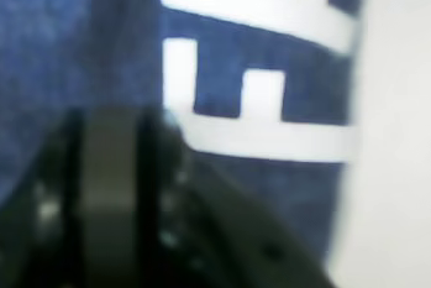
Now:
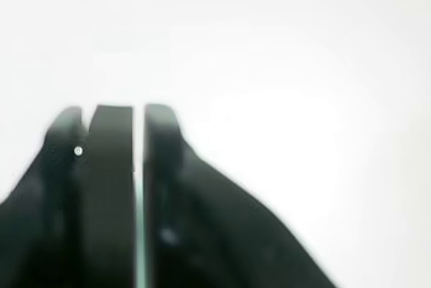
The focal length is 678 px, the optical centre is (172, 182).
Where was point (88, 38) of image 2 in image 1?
out of view
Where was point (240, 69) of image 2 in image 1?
out of view
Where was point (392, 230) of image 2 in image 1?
out of view
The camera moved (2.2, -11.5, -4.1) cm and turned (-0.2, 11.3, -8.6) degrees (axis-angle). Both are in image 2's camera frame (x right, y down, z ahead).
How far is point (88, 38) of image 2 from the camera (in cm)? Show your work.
Same point in image 1: out of view, so can't triangulate
Estimated depth ~ 17.3 cm
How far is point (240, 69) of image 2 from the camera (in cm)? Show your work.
Same point in image 1: out of view, so can't triangulate
Estimated depth ~ 17.0 cm
